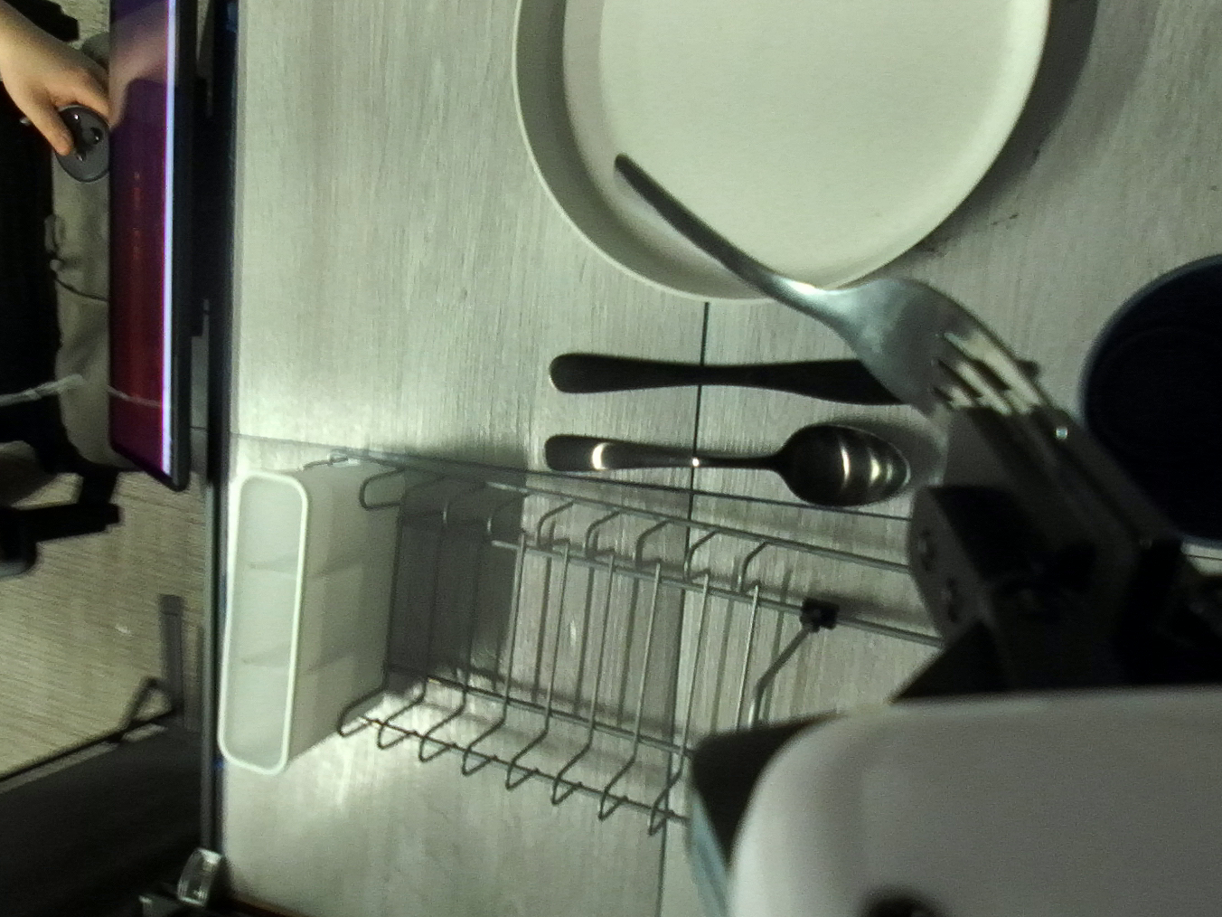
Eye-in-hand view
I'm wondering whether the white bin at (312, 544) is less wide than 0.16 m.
Yes.
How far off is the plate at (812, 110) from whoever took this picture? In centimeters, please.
It's 47 cm away.
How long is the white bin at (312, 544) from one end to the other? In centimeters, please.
Maybe 15 cm.
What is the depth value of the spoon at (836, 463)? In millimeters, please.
It's 452 mm away.
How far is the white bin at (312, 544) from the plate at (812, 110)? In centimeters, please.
I'd say 32 cm.
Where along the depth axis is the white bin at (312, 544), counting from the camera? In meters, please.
0.49 m or so.
